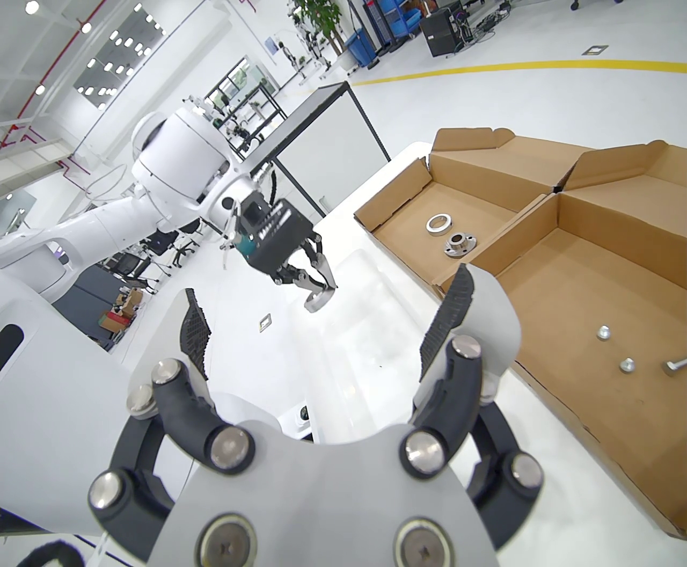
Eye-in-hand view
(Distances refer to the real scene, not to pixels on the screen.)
**Question:** I want to know how far point <181, 382> is from point <594, 392>.
**Answer:** 38.4cm

**Question:** camera to point <393, 431> distance pls
**Answer:** 6.0cm

**Question:** Camera distance of point <181, 382>?
**Answer:** 7.5cm

